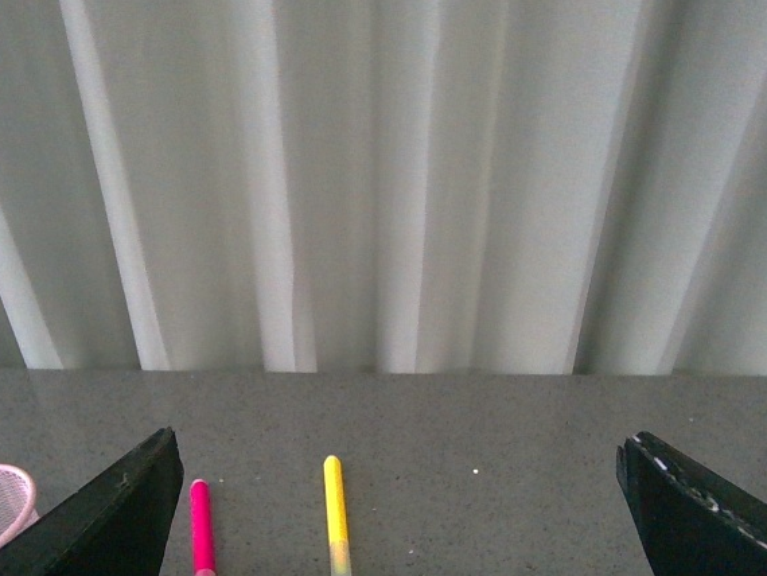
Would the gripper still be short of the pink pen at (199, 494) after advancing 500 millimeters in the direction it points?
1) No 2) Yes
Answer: 1
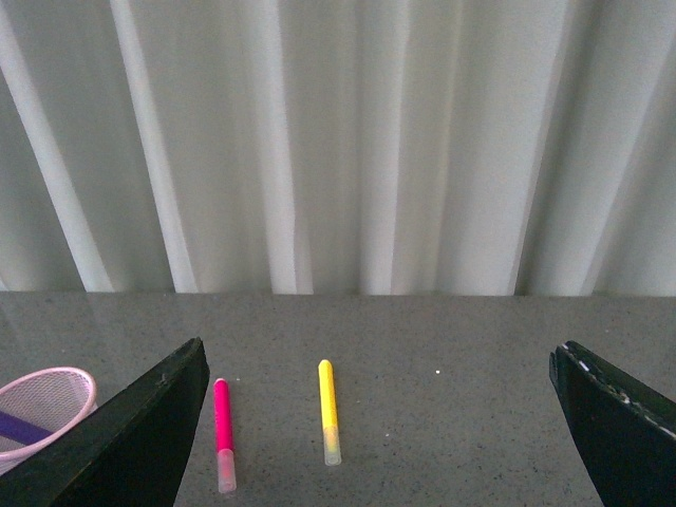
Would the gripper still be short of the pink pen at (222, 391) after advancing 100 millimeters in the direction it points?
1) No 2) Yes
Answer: 2
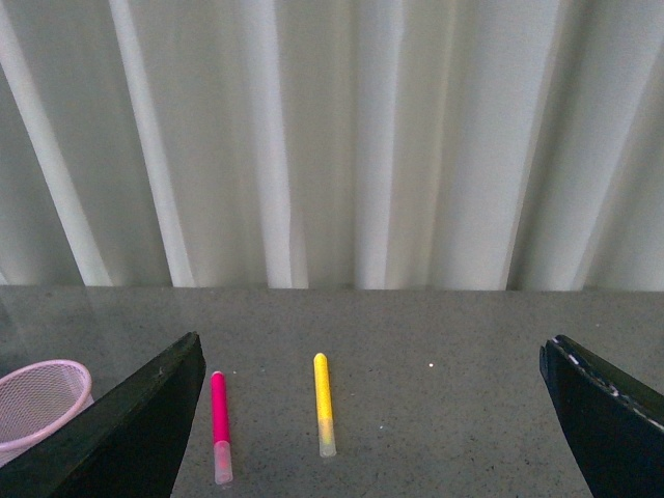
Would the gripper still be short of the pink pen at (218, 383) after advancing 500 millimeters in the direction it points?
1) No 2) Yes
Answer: 1
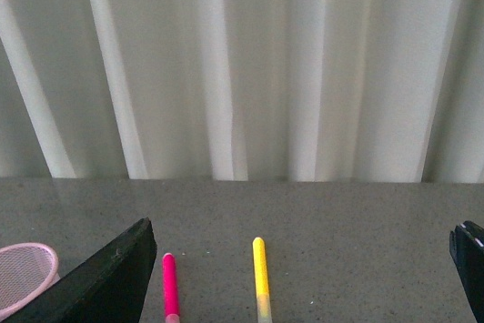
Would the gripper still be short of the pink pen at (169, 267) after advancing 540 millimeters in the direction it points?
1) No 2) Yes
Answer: 1
